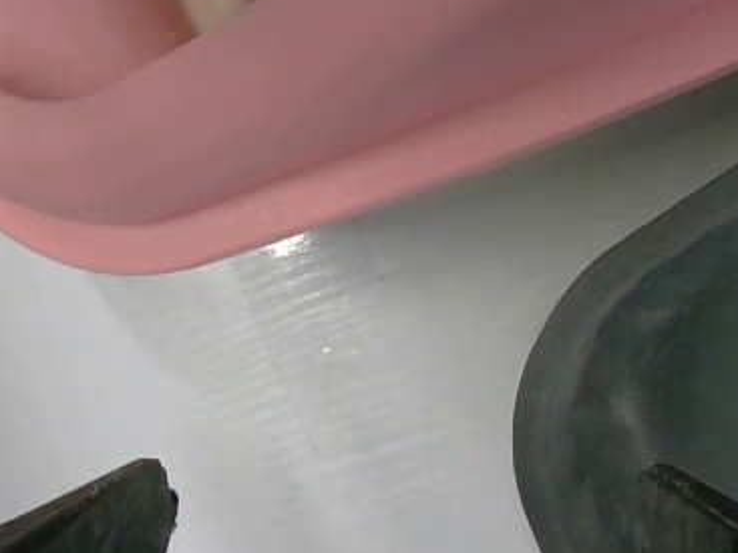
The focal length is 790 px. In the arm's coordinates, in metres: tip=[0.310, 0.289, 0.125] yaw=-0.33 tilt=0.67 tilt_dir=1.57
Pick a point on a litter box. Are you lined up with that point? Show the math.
Litter box: pixel (459, 39)
Where the gripper would land if it went straight down: (508, 346)
Error right in the image ≈ 0.008 m, ignoring height (the point only appears left of the landing spot because of the viewpoint)
Error up in the image ≈ 0.075 m
Image right, in the arm's axes = (cos(yaw), sin(yaw)) = (cos(-0.33), sin(-0.33)) = (0.946, -0.324)
Image up, in the arm's axes = (-sin(yaw), cos(yaw)) = (0.324, 0.946)
Move = error right × image right + error up × image up = 0.008 × (0.946, -0.324) + 0.075 × (0.324, 0.946) = (0.032, 0.068) m
Target = tip + move = (0.310, 0.289) + (0.032, 0.068) = (0.342, 0.357) m
Length of the move = √(0.032² + 0.068²) = 0.075 m
Lined up (within 0.02 m)? 0.075 ≥ 0.02, so no
